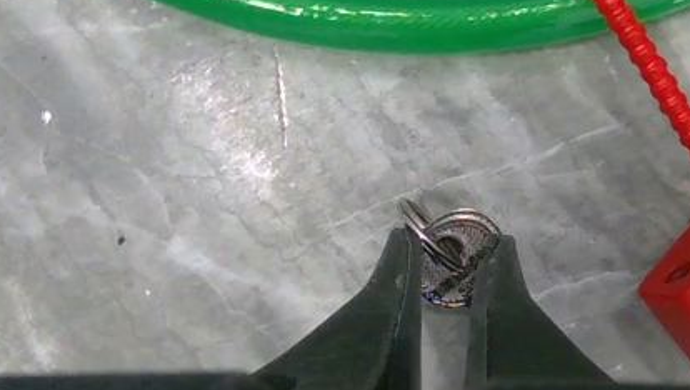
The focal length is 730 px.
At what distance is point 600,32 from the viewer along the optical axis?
0.443 feet

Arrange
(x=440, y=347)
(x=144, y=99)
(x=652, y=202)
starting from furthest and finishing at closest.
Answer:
1. (x=144, y=99)
2. (x=652, y=202)
3. (x=440, y=347)

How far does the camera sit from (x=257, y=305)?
0.165 meters

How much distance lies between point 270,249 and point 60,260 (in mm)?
47

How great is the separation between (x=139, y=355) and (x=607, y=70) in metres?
0.119

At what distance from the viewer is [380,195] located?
15.6 centimetres

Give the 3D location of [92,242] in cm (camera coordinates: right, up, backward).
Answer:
(-5.3, -1.0, -17.1)

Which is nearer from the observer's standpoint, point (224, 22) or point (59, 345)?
point (224, 22)

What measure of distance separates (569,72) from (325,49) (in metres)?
0.051

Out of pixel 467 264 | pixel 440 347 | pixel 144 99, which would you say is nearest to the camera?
pixel 440 347

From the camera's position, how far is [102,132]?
0.167 metres

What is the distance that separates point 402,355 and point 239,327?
0.276ft

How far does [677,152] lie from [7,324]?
151 millimetres

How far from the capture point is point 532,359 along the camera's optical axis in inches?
3.21

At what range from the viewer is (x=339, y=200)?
158 mm

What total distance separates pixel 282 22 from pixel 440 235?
5.2cm

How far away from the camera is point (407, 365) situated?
0.082m

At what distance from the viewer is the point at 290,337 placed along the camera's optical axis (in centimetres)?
16.4

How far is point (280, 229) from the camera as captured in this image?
0.161 meters

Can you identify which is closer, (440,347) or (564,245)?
(440,347)

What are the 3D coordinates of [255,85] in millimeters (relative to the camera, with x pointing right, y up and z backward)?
(-18, 23, -158)

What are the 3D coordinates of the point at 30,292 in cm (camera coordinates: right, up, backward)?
(-6.7, -2.1, -17.6)

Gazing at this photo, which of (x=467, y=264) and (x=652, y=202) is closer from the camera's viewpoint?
(x=467, y=264)
